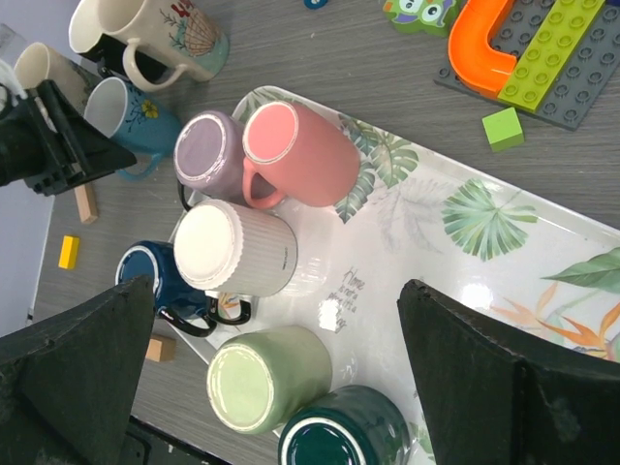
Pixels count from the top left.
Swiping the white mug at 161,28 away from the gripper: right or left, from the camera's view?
left
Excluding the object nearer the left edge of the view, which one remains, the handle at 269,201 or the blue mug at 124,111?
the handle
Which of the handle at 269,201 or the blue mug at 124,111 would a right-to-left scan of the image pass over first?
the handle
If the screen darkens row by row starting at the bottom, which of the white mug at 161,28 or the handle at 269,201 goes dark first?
the handle
